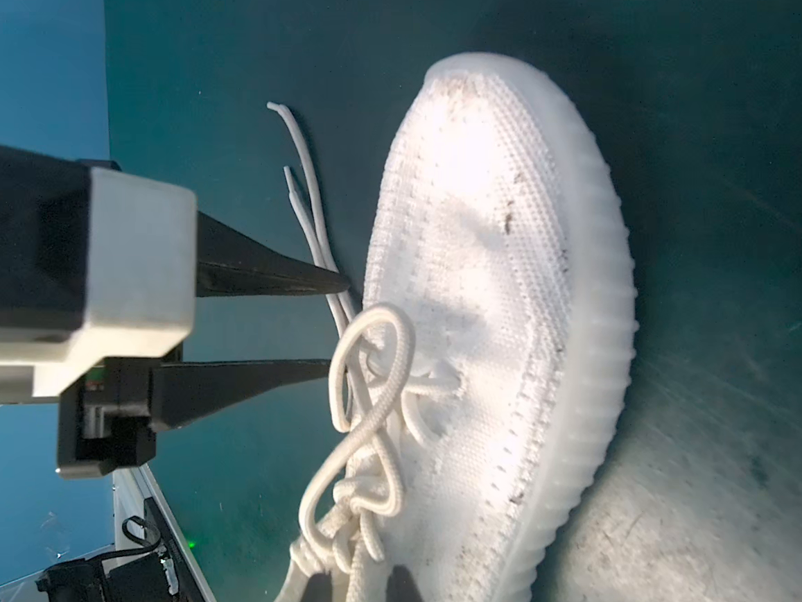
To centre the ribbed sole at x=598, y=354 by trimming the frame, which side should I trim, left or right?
Left
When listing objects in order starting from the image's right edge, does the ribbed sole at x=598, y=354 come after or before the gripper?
Before
